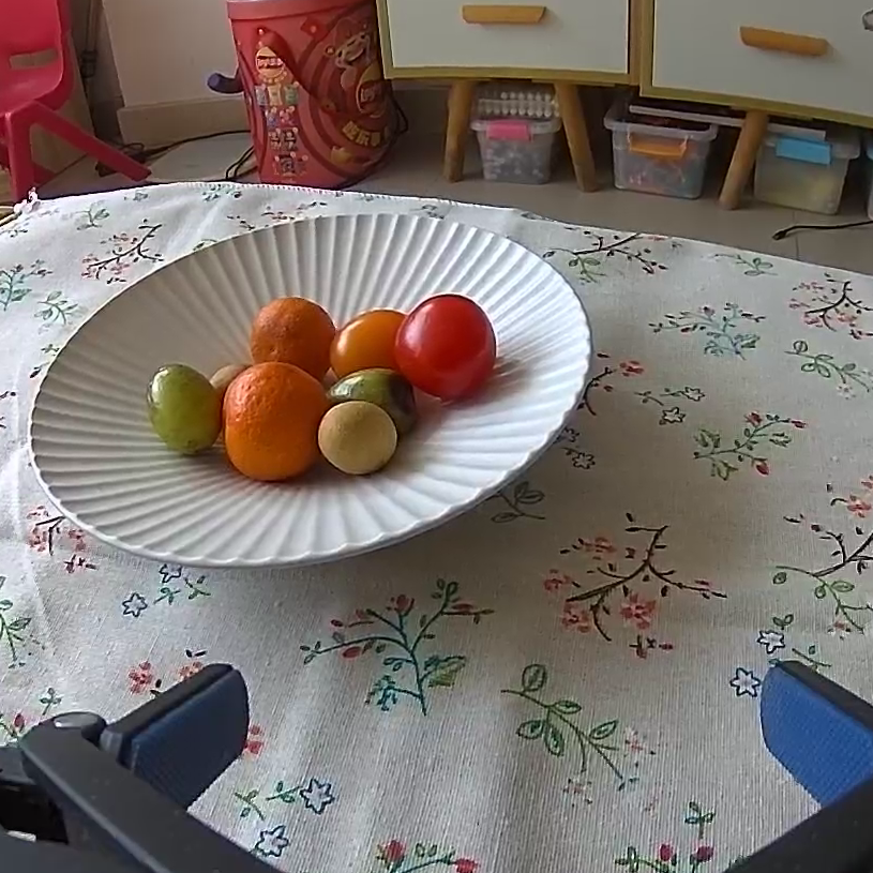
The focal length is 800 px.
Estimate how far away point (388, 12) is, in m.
1.03
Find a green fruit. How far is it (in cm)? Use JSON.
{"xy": [185, 411], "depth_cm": 26.8}
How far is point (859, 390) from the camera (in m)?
0.33
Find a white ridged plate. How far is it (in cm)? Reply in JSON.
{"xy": [155, 503], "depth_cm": 24.4}
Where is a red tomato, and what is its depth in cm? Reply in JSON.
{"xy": [447, 348], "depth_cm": 27.7}
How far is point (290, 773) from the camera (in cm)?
20.6
